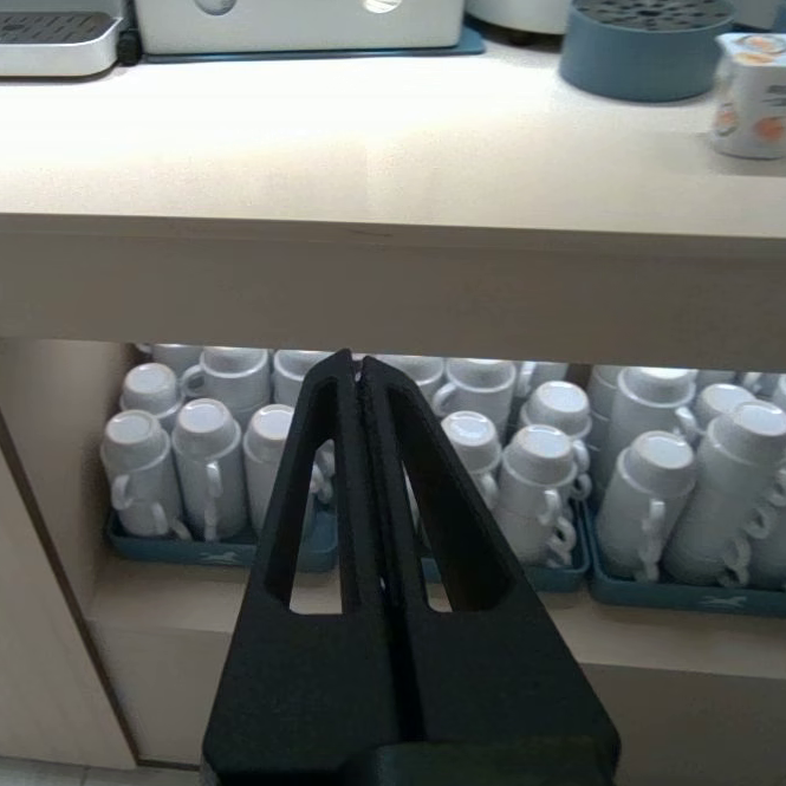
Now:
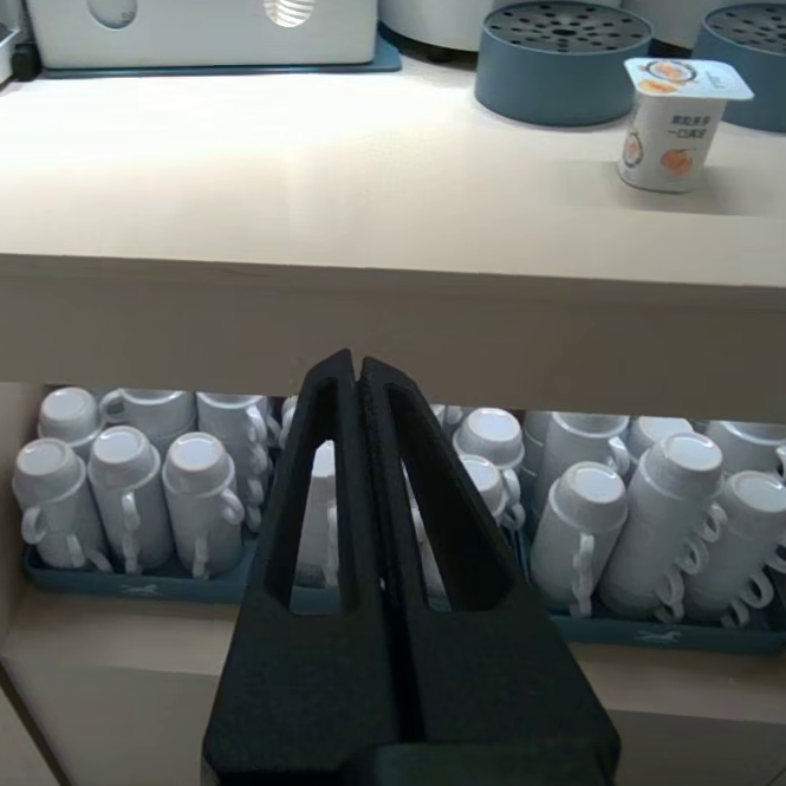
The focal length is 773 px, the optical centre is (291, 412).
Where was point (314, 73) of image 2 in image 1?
[402, 57]
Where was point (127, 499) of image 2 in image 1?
[211, 467]
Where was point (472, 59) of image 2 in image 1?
[555, 42]
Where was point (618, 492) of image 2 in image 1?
[687, 459]
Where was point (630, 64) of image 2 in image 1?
[723, 39]
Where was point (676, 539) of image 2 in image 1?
[744, 504]
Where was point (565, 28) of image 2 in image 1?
[649, 10]
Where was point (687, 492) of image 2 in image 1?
[756, 457]
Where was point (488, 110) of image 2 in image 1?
[573, 87]
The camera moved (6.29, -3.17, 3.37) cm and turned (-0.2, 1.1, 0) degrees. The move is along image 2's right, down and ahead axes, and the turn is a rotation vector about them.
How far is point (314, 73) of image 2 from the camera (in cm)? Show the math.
In image 1: (402, 57)
Lens distortion: small
Corrected for the turn = (402, 57) rotated by (0.2, -1.1, 0) degrees = (387, 55)
Shift in x = 387 − 314 = 73 px
Pixels from centre = 387 − 291 = 96 px
Depth = (focal length × move right − pixels from centre × move ahead) / shift = (773 × 6.29 − 96 × 3.37) / 73 = (4862.17 − 323.52) / 73 = 4538.65 / 73 = 62.2 cm
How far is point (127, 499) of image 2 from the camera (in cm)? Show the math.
In image 1: (211, 467)
Lens distortion: small
Corrected for the turn = (211, 467) rotated by (0.2, -1.1, 0) degrees = (196, 464)
Shift in x = 196 − 127 = 69 px
Pixels from centre = 196 − 291 = -95 px
Depth = (focal length × move right − pixels from centre × move ahead) / shift = (773 × 6.29 − (-95) × 3.37) / 69 = (4862.17 − (-320.15)) / 69 = 5182.32 / 69 = 75.1 cm
